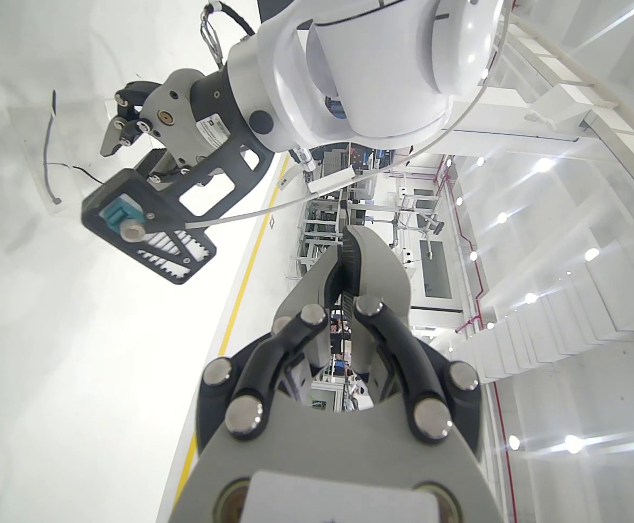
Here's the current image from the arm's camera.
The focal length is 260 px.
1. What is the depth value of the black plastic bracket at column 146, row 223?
0.160m.
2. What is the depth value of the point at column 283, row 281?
3.681m.
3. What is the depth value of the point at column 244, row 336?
2.460m.
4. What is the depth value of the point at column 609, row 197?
2.716m.
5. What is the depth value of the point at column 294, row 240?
3.979m.
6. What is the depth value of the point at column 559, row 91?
2.964m.
